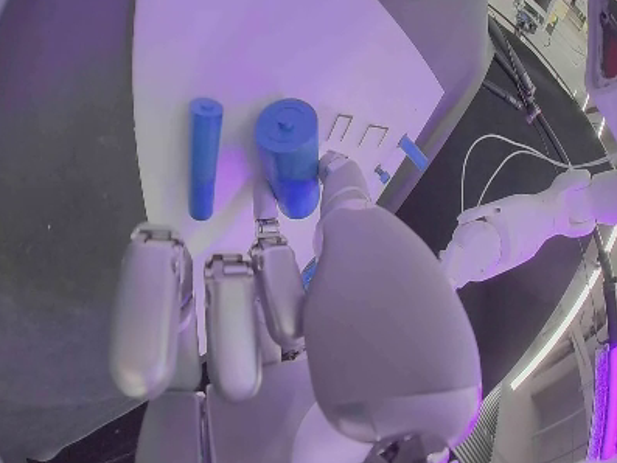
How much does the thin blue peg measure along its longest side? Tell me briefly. Maybe 1.9 in.
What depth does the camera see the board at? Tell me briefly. About 2.5 in.
